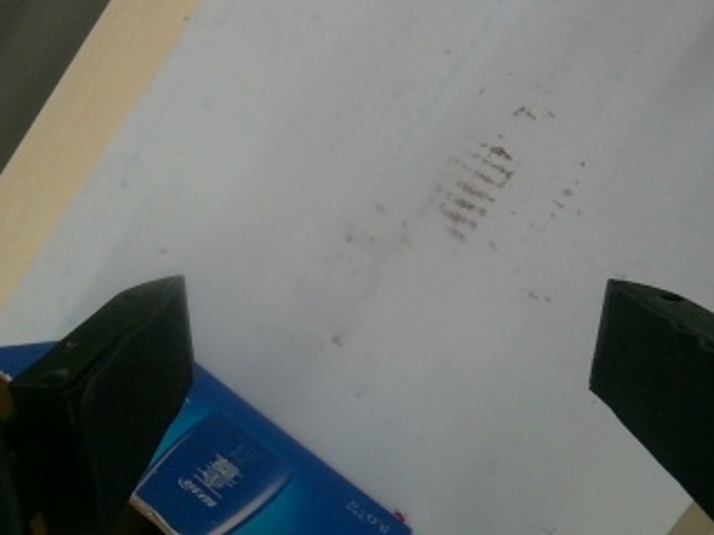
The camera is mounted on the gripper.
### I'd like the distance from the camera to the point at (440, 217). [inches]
about 14 inches

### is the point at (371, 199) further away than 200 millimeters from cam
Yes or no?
yes

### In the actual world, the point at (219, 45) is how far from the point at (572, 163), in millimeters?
about 283 millimeters

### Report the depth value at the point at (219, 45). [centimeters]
about 38 centimeters

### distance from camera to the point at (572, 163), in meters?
about 0.34 meters

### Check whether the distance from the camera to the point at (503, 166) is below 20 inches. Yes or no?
yes

